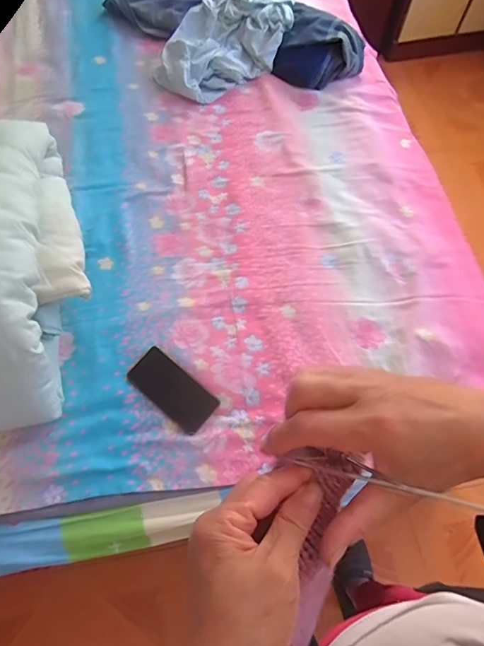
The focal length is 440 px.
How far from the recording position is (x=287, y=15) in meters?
1.111

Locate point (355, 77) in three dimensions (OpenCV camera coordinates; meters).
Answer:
(0.297, -0.640, 1.137)

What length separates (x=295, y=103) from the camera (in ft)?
3.544

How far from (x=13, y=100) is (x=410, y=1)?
1638 millimetres

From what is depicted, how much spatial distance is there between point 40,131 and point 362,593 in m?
1.174

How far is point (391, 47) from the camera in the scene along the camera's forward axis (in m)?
1.939

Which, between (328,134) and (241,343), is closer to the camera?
(241,343)

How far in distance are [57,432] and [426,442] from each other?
0.656 m

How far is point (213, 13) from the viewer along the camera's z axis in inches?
44.86

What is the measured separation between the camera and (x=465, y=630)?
316 mm

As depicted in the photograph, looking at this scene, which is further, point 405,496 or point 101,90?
point 101,90

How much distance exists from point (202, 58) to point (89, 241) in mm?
566

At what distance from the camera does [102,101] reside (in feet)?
3.570

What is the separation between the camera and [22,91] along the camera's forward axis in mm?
1130

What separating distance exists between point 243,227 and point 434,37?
1.676 metres

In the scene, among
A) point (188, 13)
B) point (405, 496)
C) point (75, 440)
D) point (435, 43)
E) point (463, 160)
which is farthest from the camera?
point (435, 43)

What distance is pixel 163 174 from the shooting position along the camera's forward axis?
0.998m

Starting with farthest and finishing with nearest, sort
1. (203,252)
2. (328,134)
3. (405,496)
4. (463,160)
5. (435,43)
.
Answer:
(435,43) > (463,160) > (328,134) > (203,252) > (405,496)

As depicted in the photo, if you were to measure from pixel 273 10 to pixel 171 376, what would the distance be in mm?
970

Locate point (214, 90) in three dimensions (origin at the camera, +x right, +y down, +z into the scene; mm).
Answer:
(-71, -597, 1119)

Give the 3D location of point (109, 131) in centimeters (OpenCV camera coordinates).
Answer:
(-31.8, -45.8, 104.6)

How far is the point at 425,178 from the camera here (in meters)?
1.013

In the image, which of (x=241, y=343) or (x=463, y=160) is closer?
(x=241, y=343)
